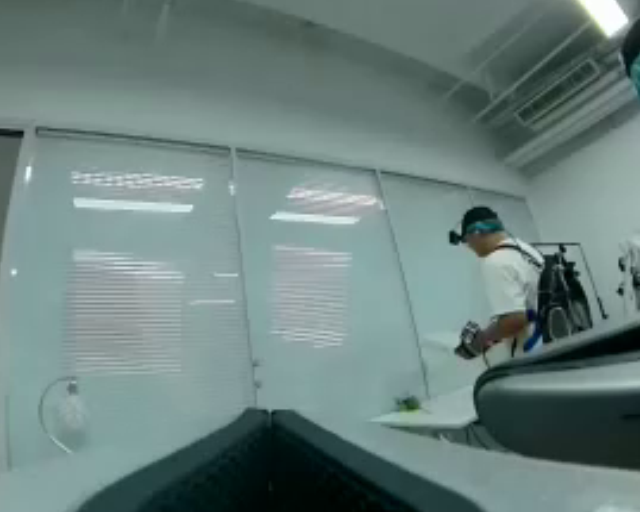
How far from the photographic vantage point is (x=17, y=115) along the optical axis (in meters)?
1.32

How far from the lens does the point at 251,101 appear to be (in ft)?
6.76

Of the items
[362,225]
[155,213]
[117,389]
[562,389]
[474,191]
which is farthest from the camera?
[474,191]

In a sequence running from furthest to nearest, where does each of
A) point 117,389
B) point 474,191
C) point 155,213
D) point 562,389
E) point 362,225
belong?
point 474,191, point 362,225, point 155,213, point 117,389, point 562,389

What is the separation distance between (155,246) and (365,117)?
177.4 centimetres

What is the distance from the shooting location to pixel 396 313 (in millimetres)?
2112

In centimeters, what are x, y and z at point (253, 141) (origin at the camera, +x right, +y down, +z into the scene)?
(-37.5, -66.0, 197.7)

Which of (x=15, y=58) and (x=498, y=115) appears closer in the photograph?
(x=15, y=58)

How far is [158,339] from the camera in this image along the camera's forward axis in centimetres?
142.2

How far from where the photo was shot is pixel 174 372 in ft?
4.64

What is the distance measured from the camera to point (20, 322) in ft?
3.77

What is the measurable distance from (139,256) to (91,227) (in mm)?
257

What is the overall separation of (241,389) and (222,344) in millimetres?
222

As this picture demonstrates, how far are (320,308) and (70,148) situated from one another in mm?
1501

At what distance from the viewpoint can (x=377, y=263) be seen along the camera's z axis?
2152mm

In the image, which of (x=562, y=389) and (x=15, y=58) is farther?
(x=15, y=58)

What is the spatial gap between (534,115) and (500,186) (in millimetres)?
747

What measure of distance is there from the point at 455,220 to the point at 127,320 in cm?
231.8

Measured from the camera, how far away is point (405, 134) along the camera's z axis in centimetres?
272.0

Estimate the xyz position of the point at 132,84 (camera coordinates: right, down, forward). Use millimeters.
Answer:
(-1019, -953, 1686)

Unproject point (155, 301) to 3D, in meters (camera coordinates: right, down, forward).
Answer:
(-0.714, 0.205, 1.464)

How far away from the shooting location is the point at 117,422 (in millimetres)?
1233

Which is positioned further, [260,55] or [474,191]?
[474,191]
